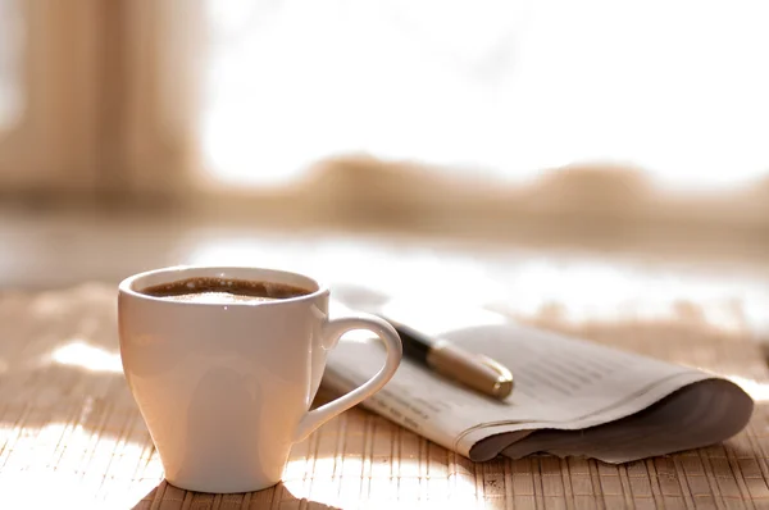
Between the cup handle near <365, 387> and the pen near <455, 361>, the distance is 0.078 metres.
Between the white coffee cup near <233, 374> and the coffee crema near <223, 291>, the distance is 0.041 metres.
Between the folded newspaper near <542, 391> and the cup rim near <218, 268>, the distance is 0.129 metres.
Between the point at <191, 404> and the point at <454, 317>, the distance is 0.188 metres.
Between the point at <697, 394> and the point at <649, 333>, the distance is 0.155 metres.
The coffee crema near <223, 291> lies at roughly 0.542 metres from the camera.
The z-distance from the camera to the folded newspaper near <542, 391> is 0.597 metres.
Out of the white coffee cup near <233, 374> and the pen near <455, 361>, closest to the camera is the white coffee cup.
